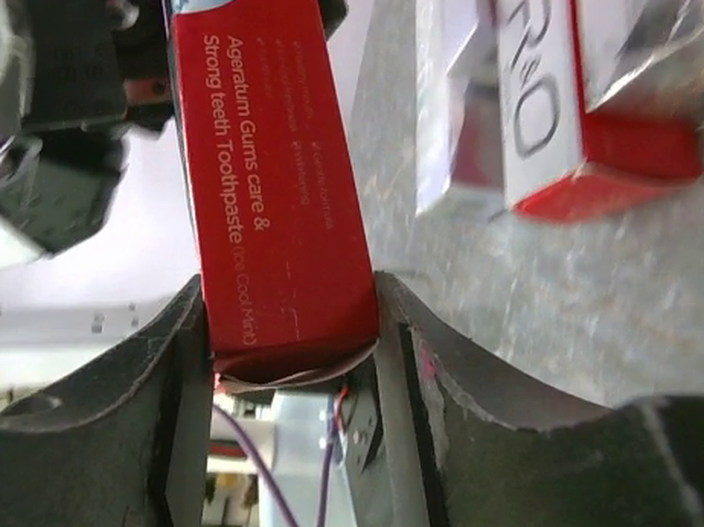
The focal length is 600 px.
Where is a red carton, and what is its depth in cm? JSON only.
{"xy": [288, 287], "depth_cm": 12.5}
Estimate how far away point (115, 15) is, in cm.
24.0
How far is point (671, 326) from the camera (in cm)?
18.2
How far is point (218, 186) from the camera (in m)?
0.130
